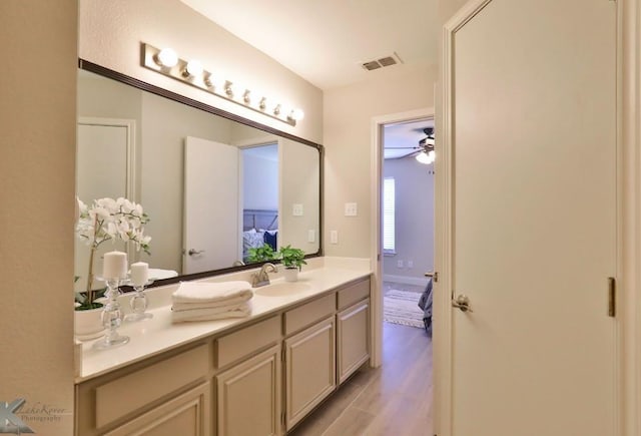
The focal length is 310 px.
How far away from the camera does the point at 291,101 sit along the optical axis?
2594 millimetres

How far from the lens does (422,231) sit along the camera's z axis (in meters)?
5.96

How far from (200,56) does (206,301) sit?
56.4 inches

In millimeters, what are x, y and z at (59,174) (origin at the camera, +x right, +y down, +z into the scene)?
(-434, -72, 516)

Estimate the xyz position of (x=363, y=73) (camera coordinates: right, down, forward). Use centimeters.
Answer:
(36, -122, 262)

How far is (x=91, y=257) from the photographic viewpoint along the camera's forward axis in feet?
3.83

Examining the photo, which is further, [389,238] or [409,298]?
[389,238]

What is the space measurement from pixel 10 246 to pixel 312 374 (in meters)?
1.80

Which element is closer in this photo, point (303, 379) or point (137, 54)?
point (137, 54)

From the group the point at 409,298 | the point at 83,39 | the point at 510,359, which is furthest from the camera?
the point at 409,298

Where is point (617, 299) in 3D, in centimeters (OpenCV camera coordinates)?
(71, 19, 74)

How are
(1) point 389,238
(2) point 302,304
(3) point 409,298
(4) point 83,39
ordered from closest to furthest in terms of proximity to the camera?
(4) point 83,39
(2) point 302,304
(3) point 409,298
(1) point 389,238

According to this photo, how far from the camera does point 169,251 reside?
5.52 ft

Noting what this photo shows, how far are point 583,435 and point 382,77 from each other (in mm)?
2579

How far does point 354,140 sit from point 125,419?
2458 mm

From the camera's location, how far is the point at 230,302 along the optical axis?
1.42m

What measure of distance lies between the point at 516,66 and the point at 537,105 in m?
0.18

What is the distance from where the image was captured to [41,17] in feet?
1.60

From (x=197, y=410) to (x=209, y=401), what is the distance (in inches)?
2.4

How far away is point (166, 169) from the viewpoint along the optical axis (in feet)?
5.57

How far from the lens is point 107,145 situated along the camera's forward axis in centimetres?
145

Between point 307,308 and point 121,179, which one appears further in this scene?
point 307,308

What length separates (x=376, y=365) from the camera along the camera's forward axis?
2713mm
